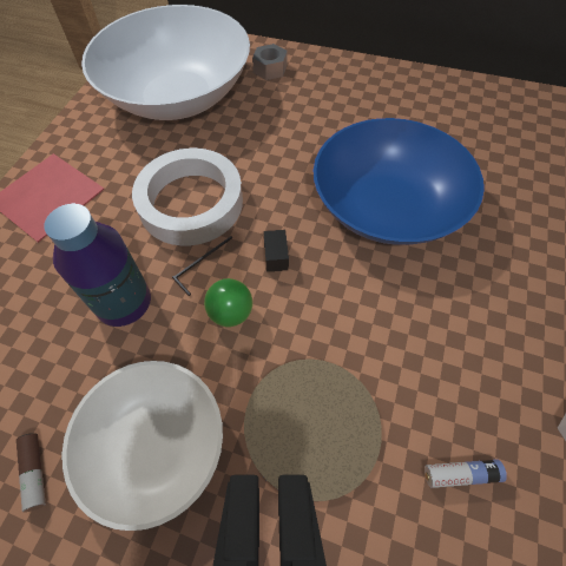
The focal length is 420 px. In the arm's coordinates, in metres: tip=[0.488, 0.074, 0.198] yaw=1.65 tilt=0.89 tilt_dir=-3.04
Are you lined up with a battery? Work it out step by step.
Battery: pixel (465, 473)
Spot straight below the gripper: (274, 510)
Gap right in the picture ≈ 0.128 m
Gap up in the picture ≈ 0.022 m
Picture right, in the arm's axes = (cos(yaw), sin(yaw)) = (cos(1.65), sin(1.65)) = (-0.079, 0.997)
Picture up, in the arm's axes = (-sin(yaw), cos(yaw)) = (-0.997, -0.079)
Move = gap right * picture right + gap up * picture up = 0.128 * (-0.079, 0.997) + 0.022 * (-0.997, -0.079) = (-0.032, 0.126) m
Target = tip + move = (0.488, 0.074) + (-0.032, 0.126) = (0.456, 0.200) m
Length of the move = sqrt((-0.032)^2 + 0.126^2) = 0.130 m
Lined up (within 0.02 m)? 0.130 >= 0.02, so no
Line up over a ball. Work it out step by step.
Ball: pixel (228, 302)
Spot straight below the gripper: (274, 510)
Gap right in the picture ≈ -0.033 m
Gap up in the picture ≈ 0.141 m
Picture right, in the arm's axes = (cos(yaw), sin(yaw)) = (cos(1.65), sin(1.65)) = (-0.079, 0.997)
Picture up, in the arm's axes = (-sin(yaw), cos(yaw)) = (-0.997, -0.079)
Move = gap right * picture right + gap up * picture up = -0.033 * (-0.079, 0.997) + 0.141 * (-0.997, -0.079) = (-0.138, -0.044) m
Target = tip + move = (0.488, 0.074) + (-0.138, -0.044) = (0.350, 0.030) m
Length of the move = sqrt((-0.138)^2 + (-0.044)^2) = 0.145 m
Already lined up (within 0.02 m)? 0.145 >= 0.02, so no
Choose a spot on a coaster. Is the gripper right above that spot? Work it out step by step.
Coaster: pixel (314, 427)
Spot straight below the gripper: (274, 510)
Gap right in the picture ≈ 0.030 m
Gap up in the picture ≈ 0.054 m
Picture right, in the arm's axes = (cos(yaw), sin(yaw)) = (cos(1.65), sin(1.65)) = (-0.079, 0.997)
Picture up, in the arm's axes = (-sin(yaw), cos(yaw)) = (-0.997, -0.079)
Move = gap right * picture right + gap up * picture up = 0.030 * (-0.079, 0.997) + 0.054 * (-0.997, -0.079) = (-0.056, 0.026) m
Target = tip + move = (0.488, 0.074) + (-0.056, 0.026) = (0.432, 0.100) m
Length of the move = sqrt((-0.056)^2 + 0.026^2) = 0.062 m
Lined up (within 0.02 m)? 0.062 >= 0.02, so no
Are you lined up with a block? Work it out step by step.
Block: pixel (276, 250)
Spot straight below the gripper: (274, 510)
Gap right in the picture ≈ 0.005 m
Gap up in the picture ≈ 0.201 m
Picture right, in the arm's axes = (cos(yaw), sin(yaw)) = (cos(1.65), sin(1.65)) = (-0.079, 0.997)
Picture up, in the arm's axes = (-sin(yaw), cos(yaw)) = (-0.997, -0.079)
Move = gap right * picture right + gap up * picture up = 0.005 * (-0.079, 0.997) + 0.201 * (-0.997, -0.079) = (-0.201, -0.011) m
Target = tip + move = (0.488, 0.074) + (-0.201, -0.011) = (0.287, 0.063) m
Length of the move = sqrt((-0.201)^2 + (-0.011)^2) = 0.201 m
Lined up (within 0.02 m)? 0.201 >= 0.02, so no
